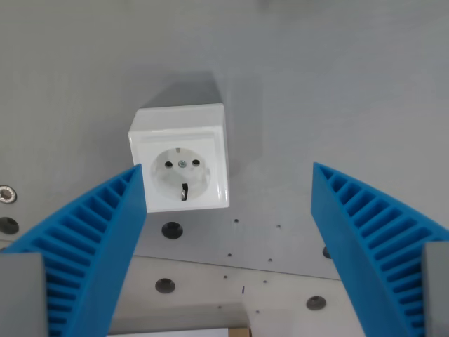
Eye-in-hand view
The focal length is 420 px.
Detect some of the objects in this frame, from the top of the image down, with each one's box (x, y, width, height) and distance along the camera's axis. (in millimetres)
1. white power socket: [128, 104, 101, 109]; 283 mm
2. metal screw: [0, 185, 17, 19]; 341 mm
3. metal screw: [307, 296, 19, 15]; 397 mm

